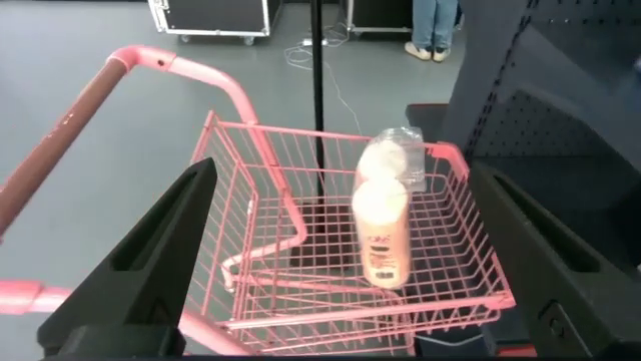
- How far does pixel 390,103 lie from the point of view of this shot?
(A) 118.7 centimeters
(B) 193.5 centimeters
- B
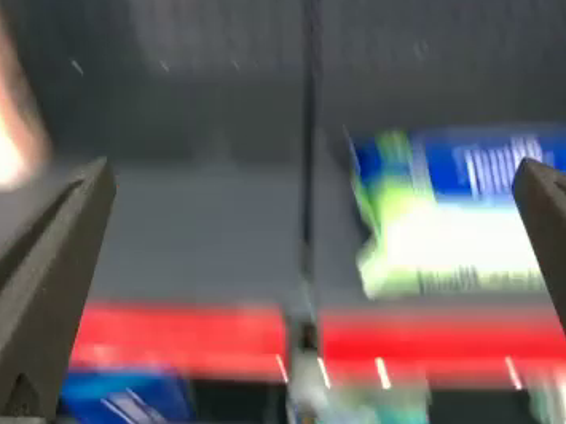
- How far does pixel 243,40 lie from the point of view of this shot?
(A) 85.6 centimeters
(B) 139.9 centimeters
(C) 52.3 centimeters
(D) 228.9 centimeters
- C
